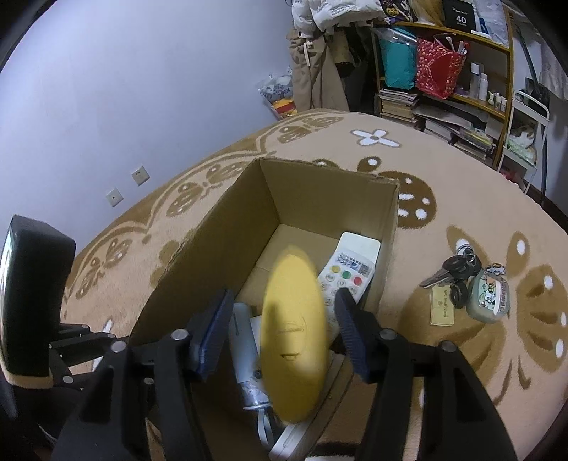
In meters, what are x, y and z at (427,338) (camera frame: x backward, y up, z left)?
(-0.162, -0.101, -0.142)

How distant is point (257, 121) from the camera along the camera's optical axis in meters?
1.18

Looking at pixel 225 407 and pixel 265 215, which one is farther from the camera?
pixel 265 215

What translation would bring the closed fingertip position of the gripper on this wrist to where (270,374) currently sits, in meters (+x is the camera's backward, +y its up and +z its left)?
(-0.007, -0.064, 0.010)

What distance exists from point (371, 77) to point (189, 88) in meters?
0.96

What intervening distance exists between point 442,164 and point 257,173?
0.33m

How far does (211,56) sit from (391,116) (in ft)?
3.25

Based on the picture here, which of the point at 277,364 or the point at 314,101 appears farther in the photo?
the point at 314,101

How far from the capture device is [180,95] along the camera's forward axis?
0.87 m

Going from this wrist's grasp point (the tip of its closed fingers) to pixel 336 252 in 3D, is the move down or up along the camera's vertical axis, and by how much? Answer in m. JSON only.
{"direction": "up", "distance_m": 0.021}

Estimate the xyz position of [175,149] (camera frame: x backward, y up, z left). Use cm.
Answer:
(-102.6, 47.2, 58.4)

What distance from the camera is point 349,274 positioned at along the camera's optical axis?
0.598 ft

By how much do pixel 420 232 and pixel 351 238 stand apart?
0.10 metres

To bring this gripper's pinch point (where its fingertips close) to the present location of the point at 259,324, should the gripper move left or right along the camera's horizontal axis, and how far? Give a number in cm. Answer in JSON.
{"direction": "left", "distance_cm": 2.2}

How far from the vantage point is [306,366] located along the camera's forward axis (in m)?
0.13

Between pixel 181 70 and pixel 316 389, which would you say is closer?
pixel 316 389

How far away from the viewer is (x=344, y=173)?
17.4cm

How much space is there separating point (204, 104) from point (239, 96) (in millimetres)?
206

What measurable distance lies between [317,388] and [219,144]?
4.164 feet

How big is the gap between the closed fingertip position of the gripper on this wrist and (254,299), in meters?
0.11

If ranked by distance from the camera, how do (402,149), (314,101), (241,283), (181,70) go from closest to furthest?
(241,283) → (402,149) → (181,70) → (314,101)

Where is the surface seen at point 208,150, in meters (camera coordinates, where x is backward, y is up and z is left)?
(-1.137, 0.487, 0.422)

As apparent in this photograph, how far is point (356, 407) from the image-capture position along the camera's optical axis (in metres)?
0.14

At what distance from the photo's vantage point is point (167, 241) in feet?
1.06

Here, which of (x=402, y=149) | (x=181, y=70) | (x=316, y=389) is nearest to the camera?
(x=316, y=389)

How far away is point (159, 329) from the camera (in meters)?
0.15

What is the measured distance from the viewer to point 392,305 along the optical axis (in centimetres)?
19.4
